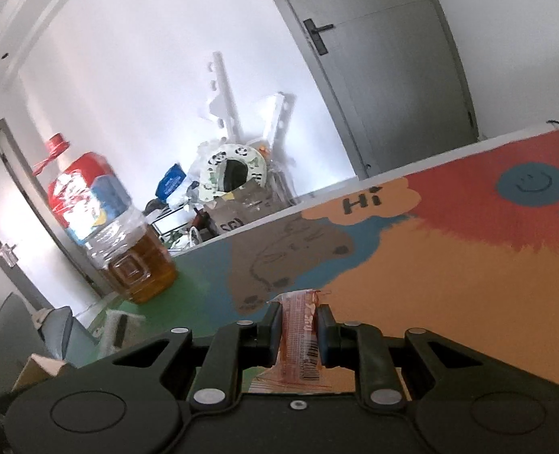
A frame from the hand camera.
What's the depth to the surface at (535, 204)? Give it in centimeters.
21.6 cm.

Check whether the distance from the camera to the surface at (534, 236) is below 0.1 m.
No.

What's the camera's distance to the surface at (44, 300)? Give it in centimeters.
234.5 cm.

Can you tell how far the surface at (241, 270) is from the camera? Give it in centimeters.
38.4 cm.

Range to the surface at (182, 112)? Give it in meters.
1.766 m.

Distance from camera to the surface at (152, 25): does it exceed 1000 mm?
Yes.

